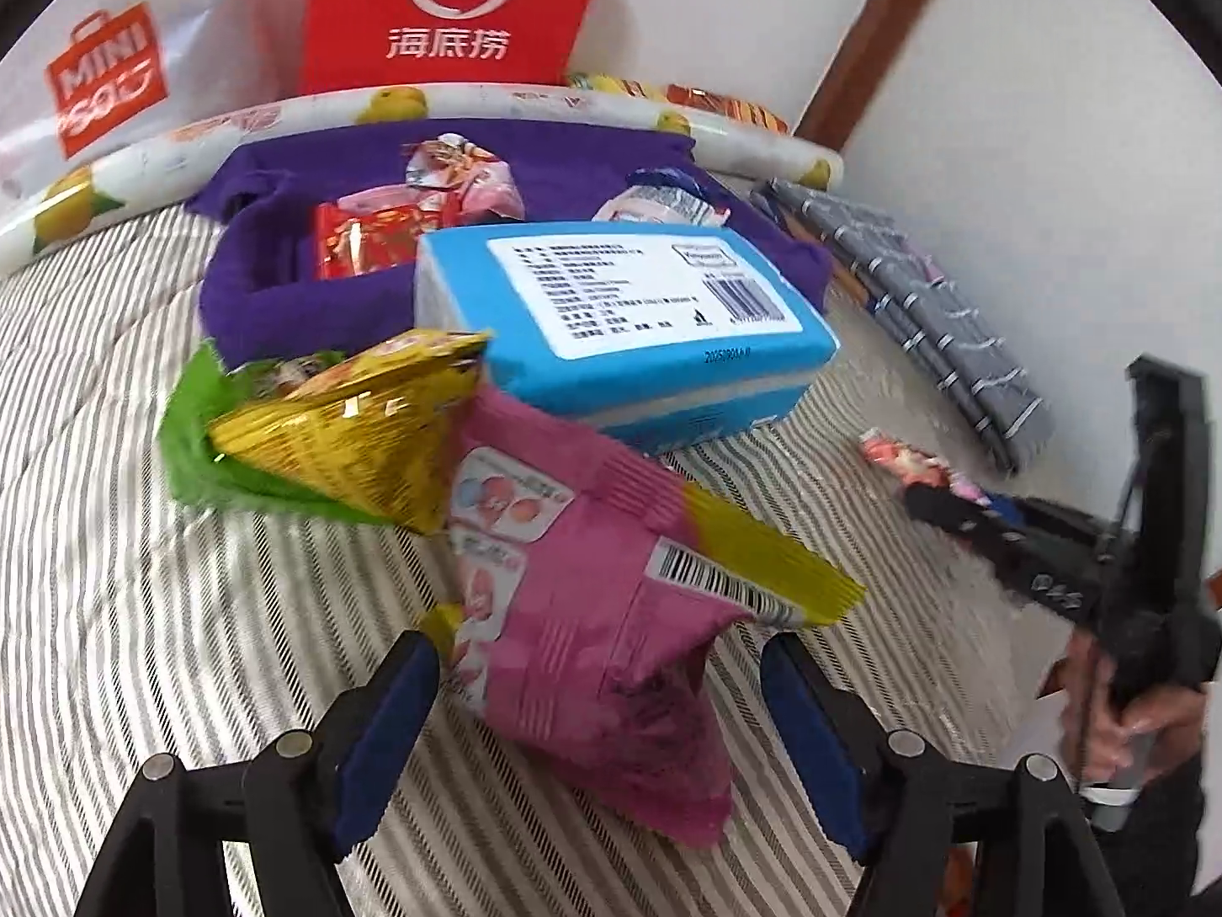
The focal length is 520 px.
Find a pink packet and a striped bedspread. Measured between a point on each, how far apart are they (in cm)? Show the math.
Pink packet: at (577, 646), depth ≈ 9.9 cm
Striped bedspread: at (549, 915), depth ≈ 11.0 cm
Difference in the image plane ≈ 8.7 cm
Depth difference = 11.0 − 9.9 = 1.1 cm
Straight-line distance = √(difference in the image plane² + depth difference²) = √(8.7² + 1.1²) = 8.8 cm
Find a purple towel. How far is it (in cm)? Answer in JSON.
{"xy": [264, 304], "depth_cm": 14.6}
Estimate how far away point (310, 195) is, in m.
0.24
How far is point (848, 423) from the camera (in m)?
0.27
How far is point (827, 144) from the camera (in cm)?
59.2
